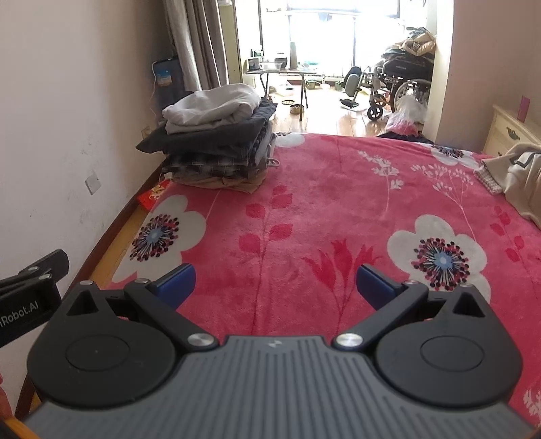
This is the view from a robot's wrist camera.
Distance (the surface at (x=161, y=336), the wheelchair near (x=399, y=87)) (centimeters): 233.3
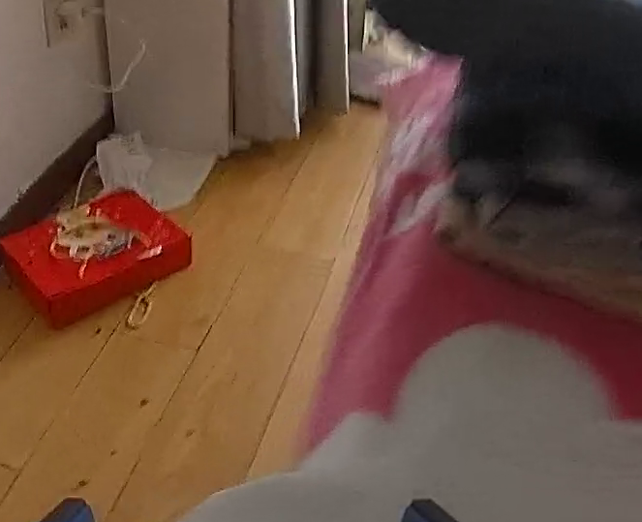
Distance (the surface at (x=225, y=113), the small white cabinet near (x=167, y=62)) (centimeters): 14.4
